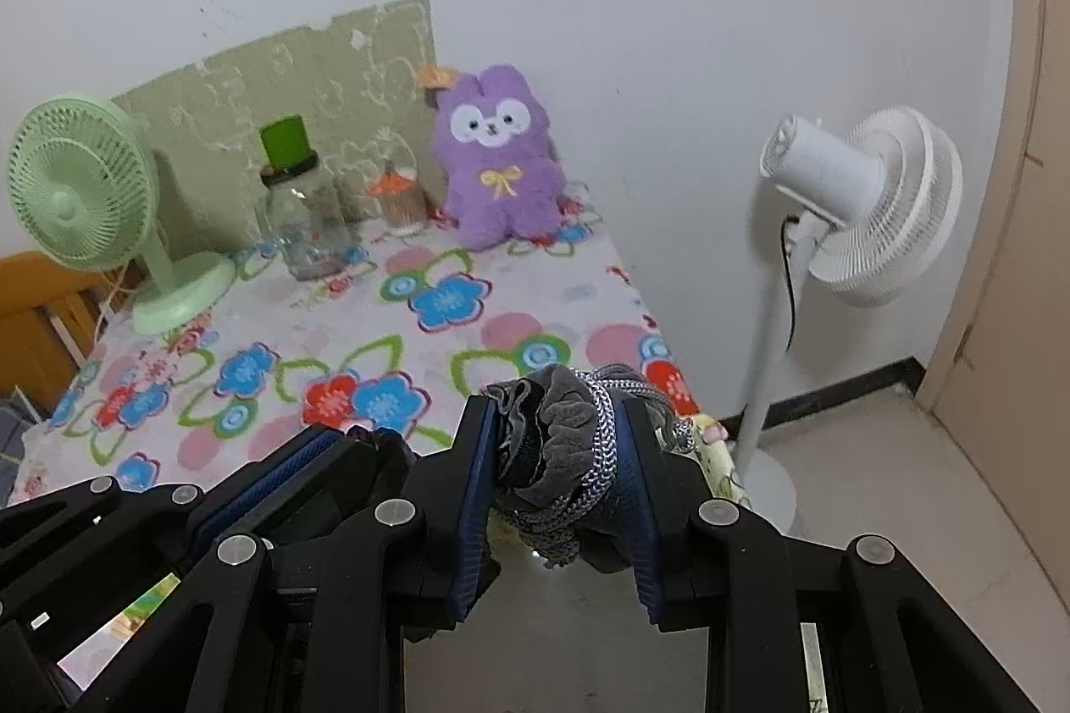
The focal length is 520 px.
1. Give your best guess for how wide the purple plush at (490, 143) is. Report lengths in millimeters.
122
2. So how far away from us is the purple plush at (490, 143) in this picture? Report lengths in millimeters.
557
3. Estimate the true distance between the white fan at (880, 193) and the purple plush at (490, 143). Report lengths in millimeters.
487
